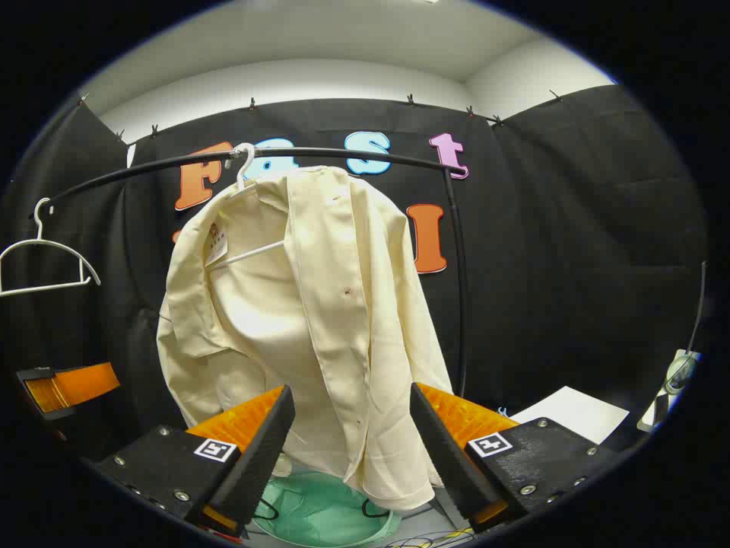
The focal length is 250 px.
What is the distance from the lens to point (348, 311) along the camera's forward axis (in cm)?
23.8

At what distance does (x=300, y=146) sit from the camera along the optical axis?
0.86 metres

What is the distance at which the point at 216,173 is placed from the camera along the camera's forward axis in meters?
0.79

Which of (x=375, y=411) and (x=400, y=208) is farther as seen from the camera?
(x=400, y=208)

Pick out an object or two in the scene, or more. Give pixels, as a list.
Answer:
- white sheet (569, 412)
- green hamper (322, 520)
- empty hanger (39, 263)

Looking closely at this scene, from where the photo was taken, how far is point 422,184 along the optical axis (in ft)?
3.18

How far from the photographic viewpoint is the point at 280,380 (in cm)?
33.8

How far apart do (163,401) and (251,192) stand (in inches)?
44.62

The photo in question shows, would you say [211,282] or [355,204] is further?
[211,282]

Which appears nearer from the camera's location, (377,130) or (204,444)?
(204,444)

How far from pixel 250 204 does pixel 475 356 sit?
1.15 metres

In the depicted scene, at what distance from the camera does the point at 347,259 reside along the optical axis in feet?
0.77

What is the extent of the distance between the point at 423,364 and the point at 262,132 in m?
1.12

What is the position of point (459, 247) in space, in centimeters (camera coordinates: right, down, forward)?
(20.1, -6.3, 48.8)

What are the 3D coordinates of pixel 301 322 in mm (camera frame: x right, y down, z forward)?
(-84, 73, 313)

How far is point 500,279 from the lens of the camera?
1063mm

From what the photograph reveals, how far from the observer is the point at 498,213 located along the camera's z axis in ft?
3.52

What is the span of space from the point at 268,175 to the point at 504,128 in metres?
1.61
